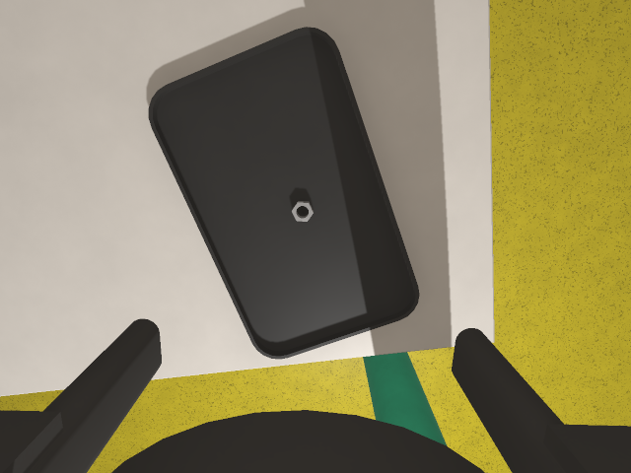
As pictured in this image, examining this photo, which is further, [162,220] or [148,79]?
[162,220]

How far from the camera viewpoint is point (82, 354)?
42.8 centimetres

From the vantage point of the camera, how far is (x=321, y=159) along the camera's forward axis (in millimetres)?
368

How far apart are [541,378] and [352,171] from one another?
1.320 metres

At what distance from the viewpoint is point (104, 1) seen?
339 mm

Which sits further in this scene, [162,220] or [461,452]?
[461,452]

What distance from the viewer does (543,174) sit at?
3.675 ft

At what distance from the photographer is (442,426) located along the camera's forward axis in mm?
1343

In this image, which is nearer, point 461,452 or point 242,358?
point 242,358

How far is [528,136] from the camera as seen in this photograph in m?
1.093

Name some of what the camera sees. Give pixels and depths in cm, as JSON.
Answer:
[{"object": "tray", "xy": [275, 159], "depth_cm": 36.9}, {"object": "nut", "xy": [305, 217], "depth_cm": 37.5}]

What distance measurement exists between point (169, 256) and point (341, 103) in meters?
0.242

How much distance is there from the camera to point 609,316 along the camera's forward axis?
4.037 ft

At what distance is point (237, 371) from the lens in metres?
1.298

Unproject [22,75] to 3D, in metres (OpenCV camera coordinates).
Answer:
(-0.284, -0.156, 0.355)

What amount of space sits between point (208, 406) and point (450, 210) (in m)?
1.266

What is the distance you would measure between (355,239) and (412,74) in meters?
0.171

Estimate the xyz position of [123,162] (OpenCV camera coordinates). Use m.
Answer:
(-0.196, -0.076, 0.374)
